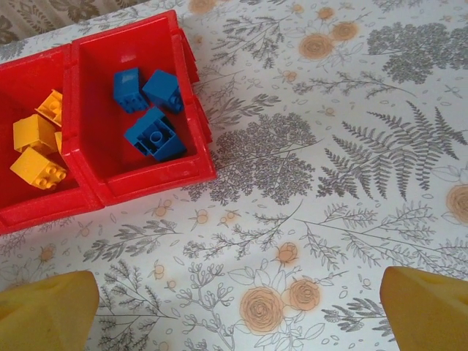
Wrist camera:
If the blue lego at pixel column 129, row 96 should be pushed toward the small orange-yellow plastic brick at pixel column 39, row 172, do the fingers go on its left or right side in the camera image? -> Right
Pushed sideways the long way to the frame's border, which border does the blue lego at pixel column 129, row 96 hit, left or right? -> Right
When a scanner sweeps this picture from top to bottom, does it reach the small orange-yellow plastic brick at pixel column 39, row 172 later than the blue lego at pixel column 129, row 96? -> Yes
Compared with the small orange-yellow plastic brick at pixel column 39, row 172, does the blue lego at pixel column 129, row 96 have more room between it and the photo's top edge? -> No
